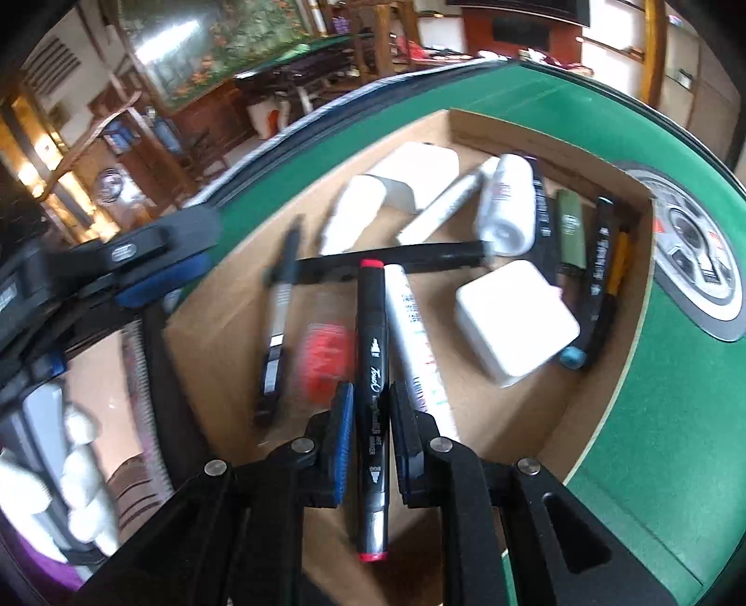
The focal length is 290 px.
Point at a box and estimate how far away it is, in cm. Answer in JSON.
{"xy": [535, 135], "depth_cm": 17.1}
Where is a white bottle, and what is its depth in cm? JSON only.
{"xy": [505, 205], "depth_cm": 14.2}
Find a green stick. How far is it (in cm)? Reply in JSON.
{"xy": [571, 229], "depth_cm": 15.0}
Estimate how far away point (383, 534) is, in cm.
9.6
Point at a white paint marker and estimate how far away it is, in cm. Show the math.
Location: (414, 350)
Edges: (400, 360), (432, 349)
Size in pixels = √((432 - 400)² + (360 - 349)²) = 34 px
Actual size ≈ 1.5 cm
Depth = focal length × actual size / size in pixels = 290 × 1.5 / 34 = 12.8 cm
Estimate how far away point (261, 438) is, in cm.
13.8
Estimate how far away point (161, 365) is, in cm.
18.0
